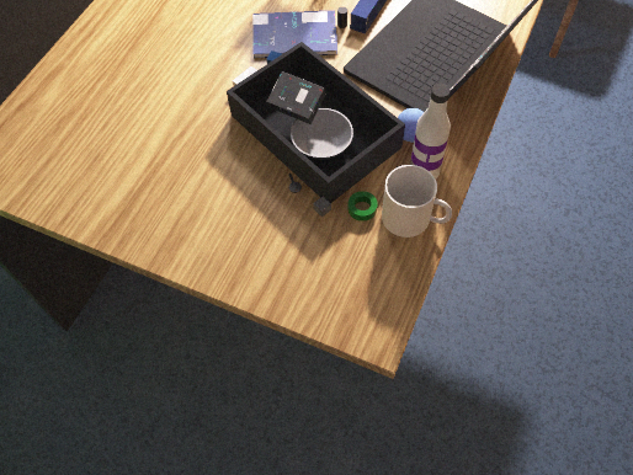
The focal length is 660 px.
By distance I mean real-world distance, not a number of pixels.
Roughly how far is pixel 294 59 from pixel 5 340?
1.25m

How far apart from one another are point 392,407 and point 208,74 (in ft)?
3.36

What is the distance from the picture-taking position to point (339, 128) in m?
1.33

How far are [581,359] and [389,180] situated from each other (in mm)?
1056

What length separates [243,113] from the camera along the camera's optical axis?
1.31 meters

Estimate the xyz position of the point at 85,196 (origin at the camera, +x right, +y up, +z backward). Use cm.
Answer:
(-44.6, 8.0, -128.4)

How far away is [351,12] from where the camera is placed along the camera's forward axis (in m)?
1.45

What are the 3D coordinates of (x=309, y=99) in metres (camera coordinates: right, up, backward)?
(-0.013, 0.271, -1.288)

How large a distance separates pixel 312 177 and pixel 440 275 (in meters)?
0.92

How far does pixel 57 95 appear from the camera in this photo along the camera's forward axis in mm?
1413

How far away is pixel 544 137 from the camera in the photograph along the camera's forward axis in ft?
7.51

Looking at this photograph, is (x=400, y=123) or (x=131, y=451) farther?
(x=131, y=451)

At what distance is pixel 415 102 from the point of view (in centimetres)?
136.6

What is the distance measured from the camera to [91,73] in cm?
144.2

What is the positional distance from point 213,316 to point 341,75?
0.94 m

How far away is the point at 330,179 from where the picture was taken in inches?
47.25

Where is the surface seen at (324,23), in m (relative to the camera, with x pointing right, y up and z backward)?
(0.018, 0.482, -1.483)

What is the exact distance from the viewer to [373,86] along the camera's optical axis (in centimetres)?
139.2

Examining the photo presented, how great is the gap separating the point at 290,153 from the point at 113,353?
3.304 feet

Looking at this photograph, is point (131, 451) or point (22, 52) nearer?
point (22, 52)

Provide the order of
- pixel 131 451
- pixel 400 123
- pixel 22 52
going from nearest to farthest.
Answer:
1. pixel 400 123
2. pixel 22 52
3. pixel 131 451

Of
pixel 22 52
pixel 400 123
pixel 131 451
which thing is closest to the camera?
pixel 400 123
